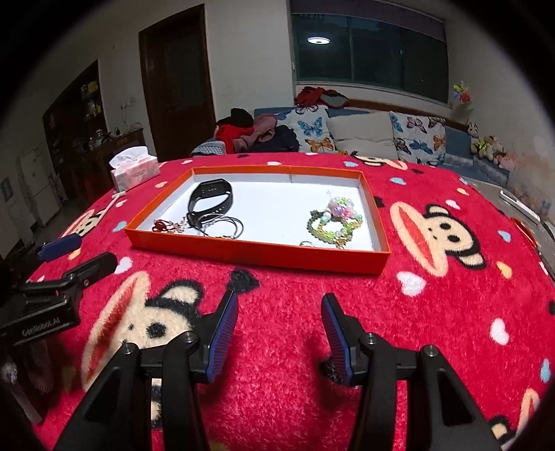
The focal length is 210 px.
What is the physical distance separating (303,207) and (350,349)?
22.6cm

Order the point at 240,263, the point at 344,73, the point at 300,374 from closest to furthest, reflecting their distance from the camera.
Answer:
the point at 300,374 < the point at 240,263 < the point at 344,73

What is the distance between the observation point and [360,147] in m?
1.499

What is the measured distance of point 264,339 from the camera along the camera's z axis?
144mm

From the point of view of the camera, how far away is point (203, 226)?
260 millimetres

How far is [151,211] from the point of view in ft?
0.876

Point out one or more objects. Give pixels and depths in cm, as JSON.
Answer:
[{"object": "orange tray", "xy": [257, 252], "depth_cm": 19.3}]

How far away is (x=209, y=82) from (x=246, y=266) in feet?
7.216

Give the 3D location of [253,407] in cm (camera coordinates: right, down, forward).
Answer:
(-1.6, 10.5, 10.3)

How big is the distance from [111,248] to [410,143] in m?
1.969

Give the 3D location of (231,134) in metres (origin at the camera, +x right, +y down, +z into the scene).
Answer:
(-0.326, -0.740, 1.350)

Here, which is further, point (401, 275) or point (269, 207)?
point (269, 207)

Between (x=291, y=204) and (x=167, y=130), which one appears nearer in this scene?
(x=291, y=204)

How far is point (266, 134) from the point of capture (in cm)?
145.6

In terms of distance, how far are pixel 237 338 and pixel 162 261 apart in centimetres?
13.2

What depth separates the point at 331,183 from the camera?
1.074ft

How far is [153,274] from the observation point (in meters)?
0.200

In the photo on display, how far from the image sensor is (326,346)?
13.8 cm
